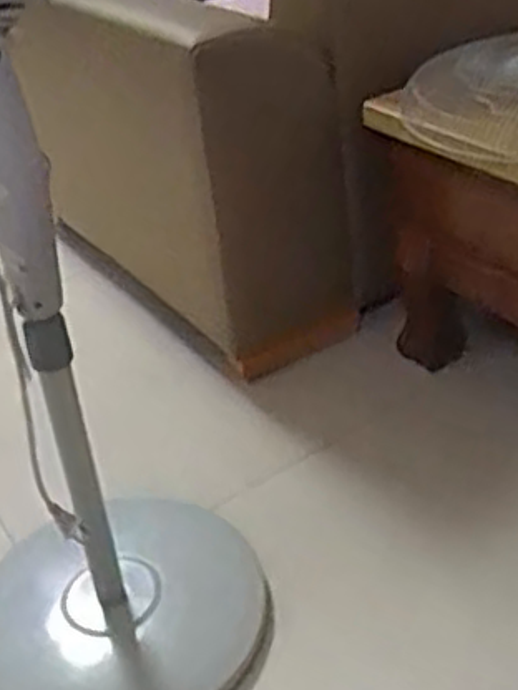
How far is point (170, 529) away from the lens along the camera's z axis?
56.26 inches

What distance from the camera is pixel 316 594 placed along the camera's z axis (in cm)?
138.9

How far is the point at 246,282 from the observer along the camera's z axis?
2.06 metres

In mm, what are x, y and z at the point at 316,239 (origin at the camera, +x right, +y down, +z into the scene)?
(108, -201, 1851)

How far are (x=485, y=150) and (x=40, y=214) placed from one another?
2.091 feet

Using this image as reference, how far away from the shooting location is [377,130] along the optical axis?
4.970 ft

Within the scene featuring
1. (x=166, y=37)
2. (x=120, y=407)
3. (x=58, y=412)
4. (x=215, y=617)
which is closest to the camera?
(x=58, y=412)

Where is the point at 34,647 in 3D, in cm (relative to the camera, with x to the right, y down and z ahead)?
(-29.7, 39.7, 132.4)

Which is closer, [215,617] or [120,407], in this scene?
[215,617]

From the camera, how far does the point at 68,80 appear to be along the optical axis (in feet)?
5.78

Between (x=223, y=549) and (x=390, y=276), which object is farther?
(x=390, y=276)

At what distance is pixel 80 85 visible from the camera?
1733 mm

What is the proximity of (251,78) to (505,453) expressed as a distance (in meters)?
0.78

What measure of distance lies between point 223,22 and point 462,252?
51.6 centimetres

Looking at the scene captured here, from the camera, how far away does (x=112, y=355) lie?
179.7cm

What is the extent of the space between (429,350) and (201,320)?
42.5cm

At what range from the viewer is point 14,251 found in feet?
3.24

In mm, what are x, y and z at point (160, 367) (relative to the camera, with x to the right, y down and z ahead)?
(-182, 39, 1807)

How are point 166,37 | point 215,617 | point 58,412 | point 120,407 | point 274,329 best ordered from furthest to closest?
point 274,329, point 120,407, point 166,37, point 215,617, point 58,412

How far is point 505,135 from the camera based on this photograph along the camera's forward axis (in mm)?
1335

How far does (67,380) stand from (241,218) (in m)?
0.94

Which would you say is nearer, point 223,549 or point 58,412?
point 58,412

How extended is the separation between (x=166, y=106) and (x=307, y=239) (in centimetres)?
43.8
